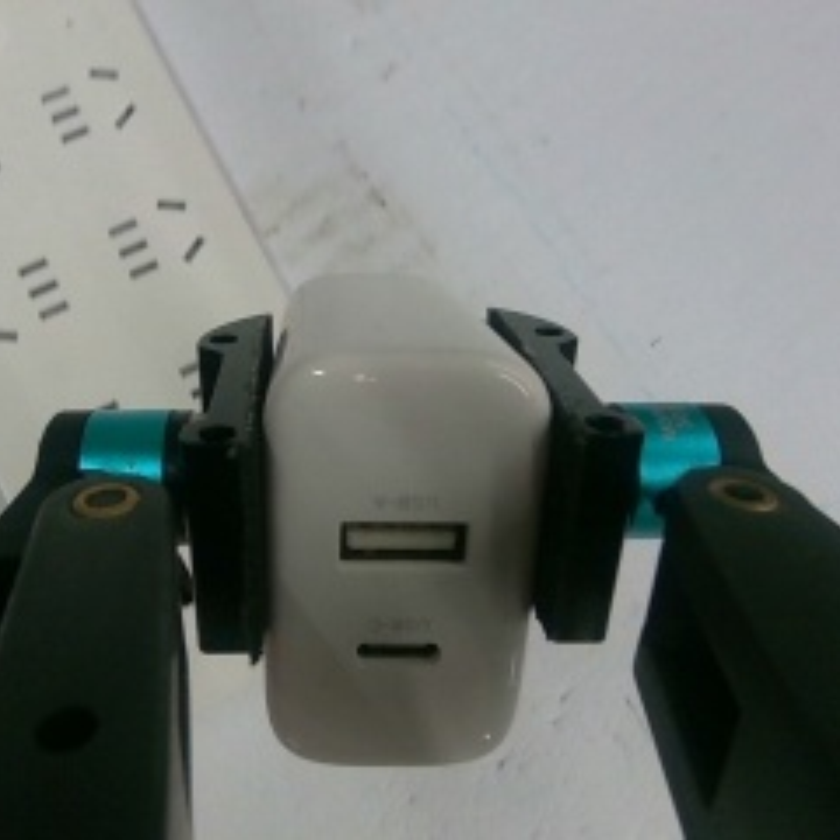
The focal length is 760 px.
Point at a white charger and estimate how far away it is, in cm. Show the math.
Location: (407, 404)
Endpoints: (271, 521), (537, 521)
Span in pixels = 537 - 271 = 266 px
True span: about 3.2 cm
Distance = focal length * true span / span in pixels = 760 * 3.2 / 266 = 9.1 cm
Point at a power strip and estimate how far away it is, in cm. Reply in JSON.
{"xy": [54, 204], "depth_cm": 19.8}
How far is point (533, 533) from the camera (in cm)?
9.3
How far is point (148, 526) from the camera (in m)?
0.073
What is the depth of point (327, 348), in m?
0.088
